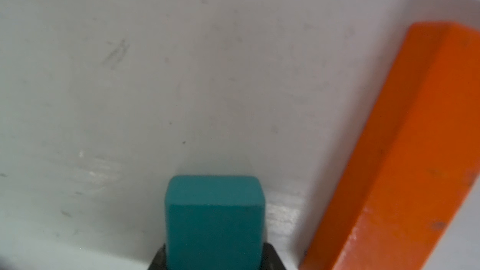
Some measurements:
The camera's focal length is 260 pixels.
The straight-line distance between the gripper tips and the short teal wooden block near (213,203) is 3.5 cm.
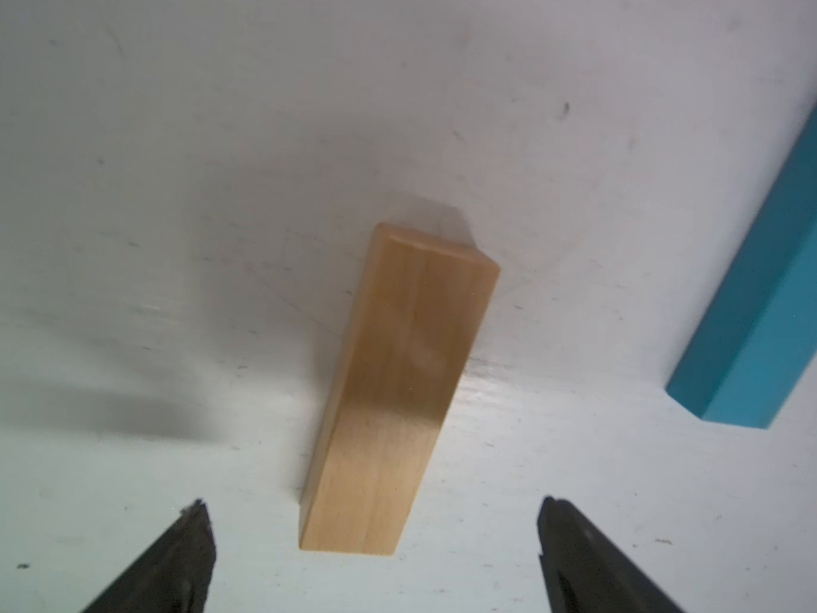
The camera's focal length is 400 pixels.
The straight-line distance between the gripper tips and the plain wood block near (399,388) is 2.9 cm.
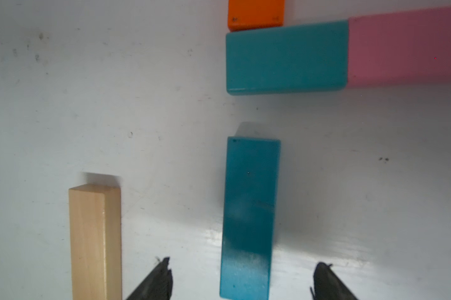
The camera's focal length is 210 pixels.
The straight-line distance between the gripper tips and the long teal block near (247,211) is 3.2 cm.
